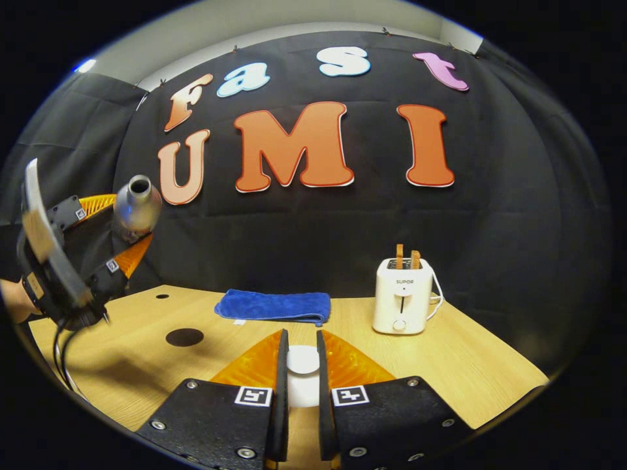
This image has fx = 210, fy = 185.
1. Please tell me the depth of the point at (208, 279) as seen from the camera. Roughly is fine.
Roughly 28 in
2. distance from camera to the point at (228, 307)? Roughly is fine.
Roughly 21 in
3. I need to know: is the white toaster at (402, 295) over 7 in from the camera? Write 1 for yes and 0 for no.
1
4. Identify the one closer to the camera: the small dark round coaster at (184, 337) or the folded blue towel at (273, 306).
The small dark round coaster
